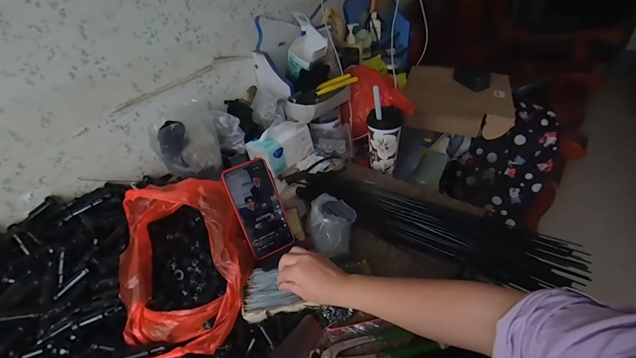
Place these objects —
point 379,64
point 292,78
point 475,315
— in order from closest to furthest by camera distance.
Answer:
point 475,315 < point 292,78 < point 379,64

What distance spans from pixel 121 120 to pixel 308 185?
431 mm

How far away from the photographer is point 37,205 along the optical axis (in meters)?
0.616

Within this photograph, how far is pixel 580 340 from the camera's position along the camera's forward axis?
0.842 feet

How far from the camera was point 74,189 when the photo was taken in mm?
657

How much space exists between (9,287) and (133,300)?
22.2cm

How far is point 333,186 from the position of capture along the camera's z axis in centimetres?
72.2

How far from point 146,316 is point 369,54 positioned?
1082 mm

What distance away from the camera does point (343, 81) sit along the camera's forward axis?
0.893 meters

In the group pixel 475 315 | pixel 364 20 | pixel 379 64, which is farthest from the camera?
pixel 364 20

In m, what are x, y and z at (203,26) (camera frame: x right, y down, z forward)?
(-0.269, -0.360, 0.749)

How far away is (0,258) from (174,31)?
536 mm

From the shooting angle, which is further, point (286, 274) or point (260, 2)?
point (260, 2)

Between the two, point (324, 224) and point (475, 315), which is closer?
point (475, 315)

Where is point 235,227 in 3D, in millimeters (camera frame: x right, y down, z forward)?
(-142, 83, 547)

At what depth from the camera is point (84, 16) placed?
0.576m

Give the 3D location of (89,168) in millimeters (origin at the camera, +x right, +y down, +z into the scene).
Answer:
(-478, -22, 664)

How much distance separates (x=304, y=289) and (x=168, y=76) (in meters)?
0.574

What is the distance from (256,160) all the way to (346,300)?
0.267 m

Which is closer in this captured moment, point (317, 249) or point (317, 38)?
point (317, 249)

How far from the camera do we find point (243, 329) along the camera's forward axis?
1.622ft

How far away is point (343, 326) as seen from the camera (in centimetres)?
50.0

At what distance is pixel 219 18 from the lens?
0.777m
